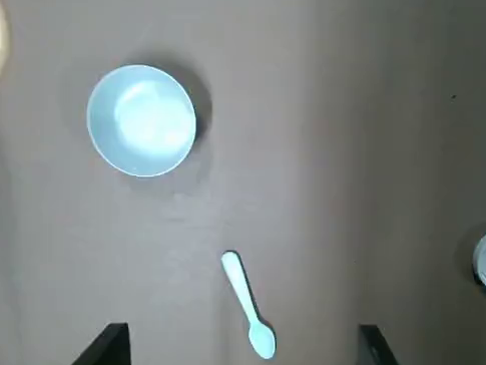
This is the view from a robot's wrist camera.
how much to nudge the hand left or right for the white bowl seen at (140, 114)
Reply in plain English. -> It comes to 14.5 cm left.
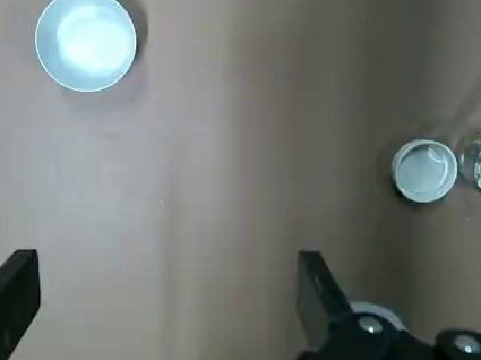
how much to nudge the hand left or right for the white bowl seen at (85, 30)
Reply in plain English. -> It comes to 13.6 cm left.
